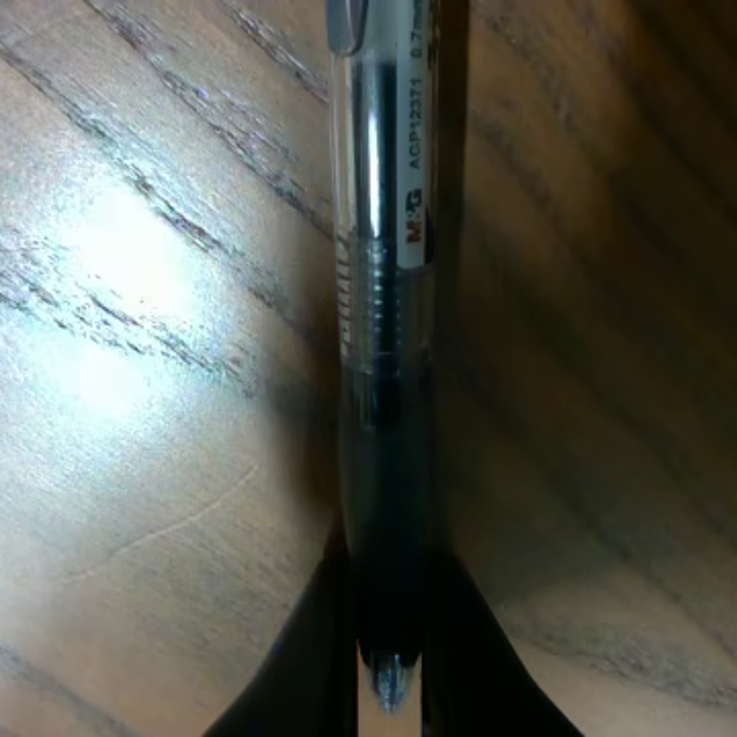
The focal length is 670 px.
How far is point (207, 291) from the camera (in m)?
0.079
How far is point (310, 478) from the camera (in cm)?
9.0
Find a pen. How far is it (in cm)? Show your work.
Location: (392, 357)
Opposite edges: (340, 355), (430, 354)
Apparent size = √((430 − 340)² + (355 − 354)²) = 90 px
Actual size ≈ 1.1 cm
Depth = focal length × actual size ÷ apparent size = 670 × 1.1 ÷ 90 = 8.2 cm
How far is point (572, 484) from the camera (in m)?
0.090
